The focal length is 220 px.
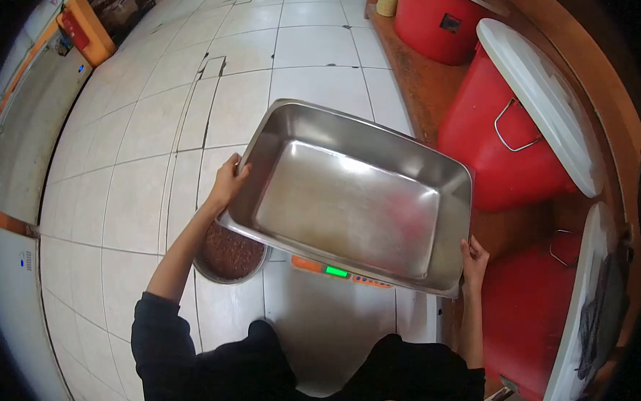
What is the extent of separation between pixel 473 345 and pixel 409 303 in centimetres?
32.3

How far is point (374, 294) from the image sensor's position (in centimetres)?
60.1

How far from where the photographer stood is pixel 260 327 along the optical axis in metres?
0.54

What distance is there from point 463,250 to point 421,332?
36.1 cm

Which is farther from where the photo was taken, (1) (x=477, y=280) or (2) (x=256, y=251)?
(2) (x=256, y=251)

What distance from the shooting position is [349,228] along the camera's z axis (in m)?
0.56

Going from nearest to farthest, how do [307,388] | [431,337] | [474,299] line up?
1. [474,299]
2. [307,388]
3. [431,337]

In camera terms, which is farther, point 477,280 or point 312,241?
point 312,241

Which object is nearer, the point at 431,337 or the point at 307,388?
the point at 307,388

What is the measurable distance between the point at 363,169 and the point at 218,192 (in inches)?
15.55

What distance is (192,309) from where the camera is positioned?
1.882ft

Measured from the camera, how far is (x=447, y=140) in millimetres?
587

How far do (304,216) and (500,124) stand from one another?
50.2 centimetres

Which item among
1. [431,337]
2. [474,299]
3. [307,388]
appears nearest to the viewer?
[474,299]

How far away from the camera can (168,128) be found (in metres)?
0.75

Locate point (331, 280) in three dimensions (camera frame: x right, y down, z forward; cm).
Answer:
(3.2, 22.1, 59.0)

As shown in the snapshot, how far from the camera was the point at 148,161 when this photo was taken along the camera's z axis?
27.78 inches

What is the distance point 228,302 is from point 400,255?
52.3 centimetres

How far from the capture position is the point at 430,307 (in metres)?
0.60

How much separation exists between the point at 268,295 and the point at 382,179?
1.544 feet

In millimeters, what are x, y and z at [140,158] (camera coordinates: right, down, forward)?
(-768, -182, 706)

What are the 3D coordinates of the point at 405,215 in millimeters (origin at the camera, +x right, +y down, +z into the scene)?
(236, 41, 583)

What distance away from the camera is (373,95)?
82.7 cm
